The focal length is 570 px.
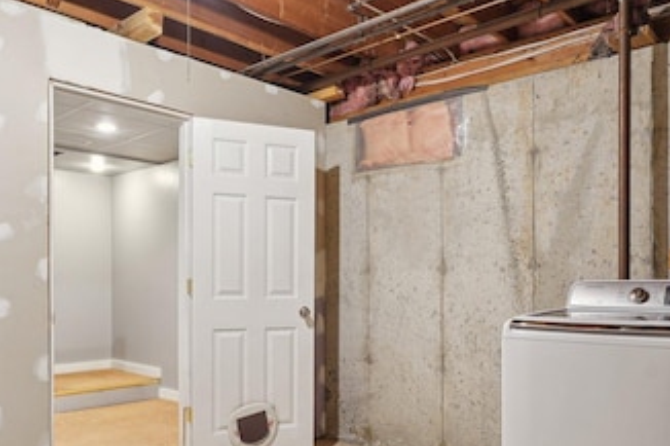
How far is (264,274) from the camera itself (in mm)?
3509

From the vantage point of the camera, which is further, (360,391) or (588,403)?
(360,391)

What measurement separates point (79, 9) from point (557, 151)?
276 centimetres

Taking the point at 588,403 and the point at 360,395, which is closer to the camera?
the point at 588,403

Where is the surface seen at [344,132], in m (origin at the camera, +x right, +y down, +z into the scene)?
(0.09, -0.60, 4.07)

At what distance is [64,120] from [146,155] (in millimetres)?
1205

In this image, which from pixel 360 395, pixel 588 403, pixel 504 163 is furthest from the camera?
pixel 360 395

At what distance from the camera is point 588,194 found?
9.24ft

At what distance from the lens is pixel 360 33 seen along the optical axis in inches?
131

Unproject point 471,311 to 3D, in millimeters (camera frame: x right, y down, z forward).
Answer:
(800, 515, 3207)

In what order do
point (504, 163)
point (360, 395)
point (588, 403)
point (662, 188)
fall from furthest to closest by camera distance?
point (360, 395), point (504, 163), point (662, 188), point (588, 403)

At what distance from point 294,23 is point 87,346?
431cm

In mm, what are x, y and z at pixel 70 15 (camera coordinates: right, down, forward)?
(-1444, -1129, 3655)

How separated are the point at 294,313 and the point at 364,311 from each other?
511 mm

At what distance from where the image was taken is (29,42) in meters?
3.01

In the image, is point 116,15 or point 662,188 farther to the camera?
point 116,15

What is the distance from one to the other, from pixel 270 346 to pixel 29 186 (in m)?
1.46

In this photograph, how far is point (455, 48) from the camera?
3660mm

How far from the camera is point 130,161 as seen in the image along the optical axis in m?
5.95

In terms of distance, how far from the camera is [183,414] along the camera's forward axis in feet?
10.8

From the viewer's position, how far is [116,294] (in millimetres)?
6401

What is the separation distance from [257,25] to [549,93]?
1841mm

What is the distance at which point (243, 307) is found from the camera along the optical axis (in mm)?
3432
